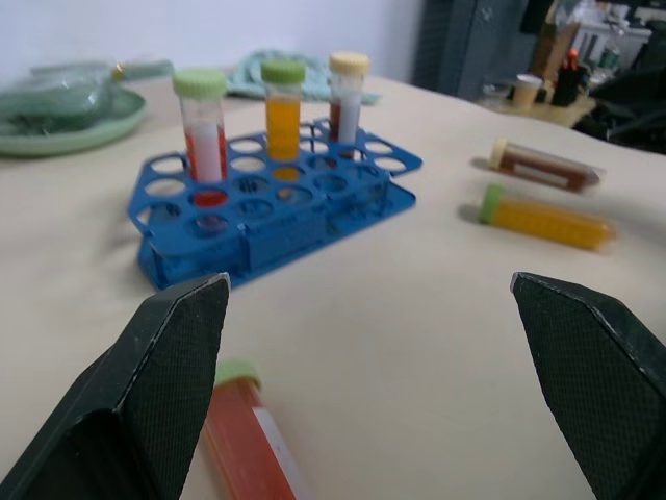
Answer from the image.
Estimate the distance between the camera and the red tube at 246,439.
around 17.6 centimeters
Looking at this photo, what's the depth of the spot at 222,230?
around 27.0 centimeters
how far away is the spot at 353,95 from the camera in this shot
around 35.8 centimeters
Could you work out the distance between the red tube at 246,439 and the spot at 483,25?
around 119.1 centimeters
